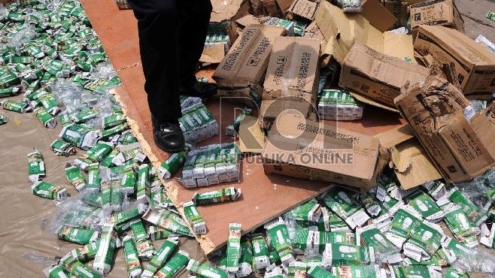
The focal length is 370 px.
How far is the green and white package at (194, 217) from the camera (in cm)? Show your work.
Opposite edges: (186, 202), (203, 234)
Actual size ≈ 18.4 cm
Apparent size = √((203 - 186)² + (234 - 202)²) = 36 px
Depth = focal length × actual size / apparent size = 370 × 18.4 / 36 = 189.1 cm
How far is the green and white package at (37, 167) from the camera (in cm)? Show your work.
Opposite edges: (35, 148), (37, 182)
Actual size ≈ 22.2 cm
Apparent size = √((37 - 35)² + (182 - 148)²) = 34 px
Depth = focal length × actual size / apparent size = 370 × 22.2 / 34 = 241.6 cm
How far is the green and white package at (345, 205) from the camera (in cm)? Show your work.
Opposite edges: (328, 191), (363, 224)
Actual size ≈ 26.6 cm
Apparent size = √((363 - 328)² + (224 - 191)²) = 48 px
Depth = focal length × actual size / apparent size = 370 × 26.6 / 48 = 205.0 cm
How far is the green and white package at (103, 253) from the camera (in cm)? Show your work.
Opposite edges: (113, 224), (99, 274)
Actual size ≈ 26.5 cm
Apparent size = √((113 - 99)² + (274 - 224)²) = 52 px
Depth = focal length × actual size / apparent size = 370 × 26.5 / 52 = 188.6 cm
